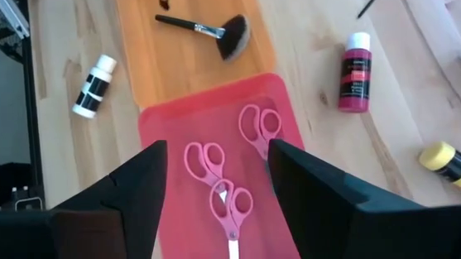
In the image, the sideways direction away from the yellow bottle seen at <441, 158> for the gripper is left.
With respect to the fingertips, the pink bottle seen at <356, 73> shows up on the right side of the frame.
